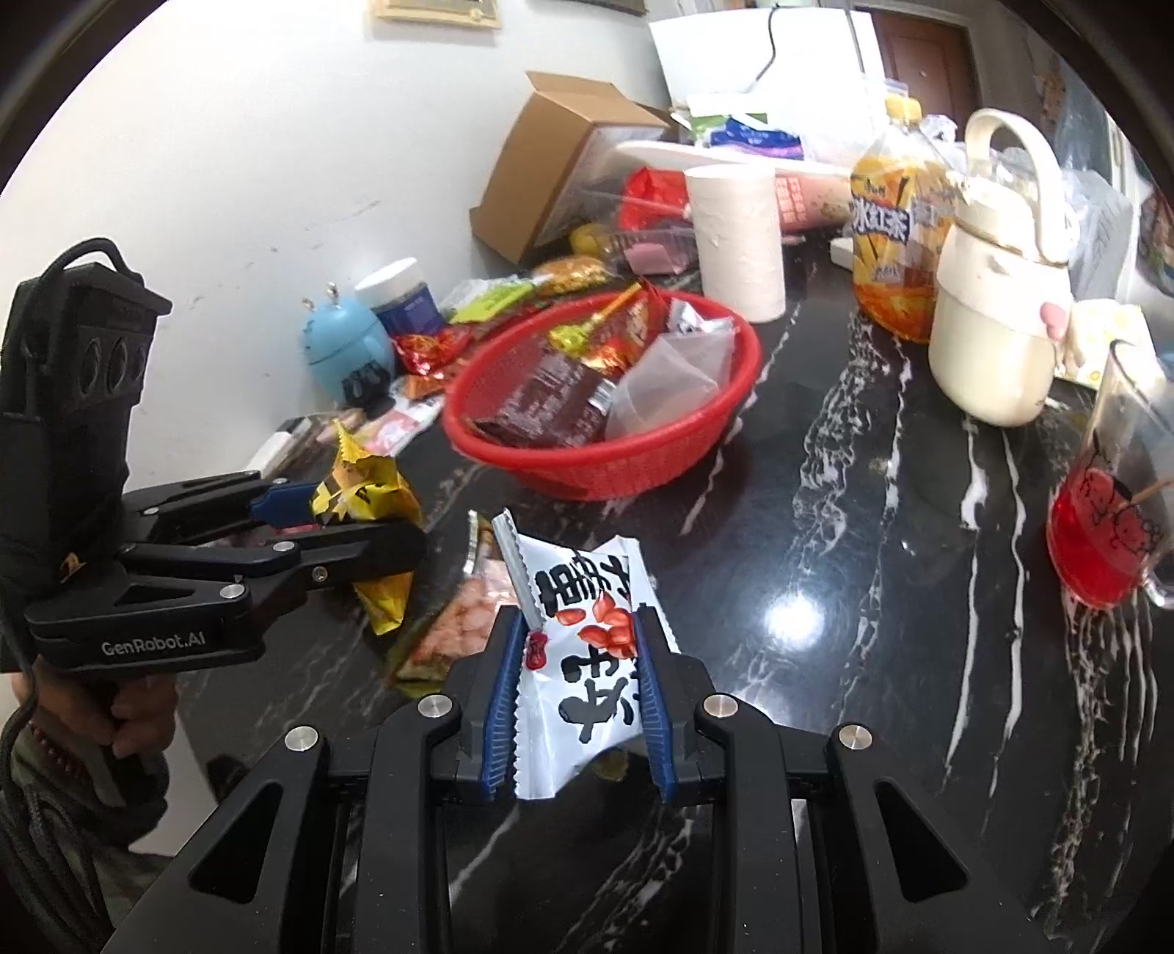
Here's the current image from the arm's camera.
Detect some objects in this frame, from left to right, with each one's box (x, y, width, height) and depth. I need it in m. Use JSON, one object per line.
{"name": "blue round container", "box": [302, 285, 93, 122], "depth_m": 0.365}
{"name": "red plastic basket", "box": [442, 292, 320, 208], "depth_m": 0.193}
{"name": "cardboard box", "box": [470, 72, 198, 192], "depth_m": 0.387}
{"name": "brown snack packet", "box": [473, 350, 143, 98], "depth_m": 0.232}
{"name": "clear plastic bag", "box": [605, 327, 131, 113], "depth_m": 0.203}
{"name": "white paper roll", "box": [685, 164, 101, 158], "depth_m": 0.272}

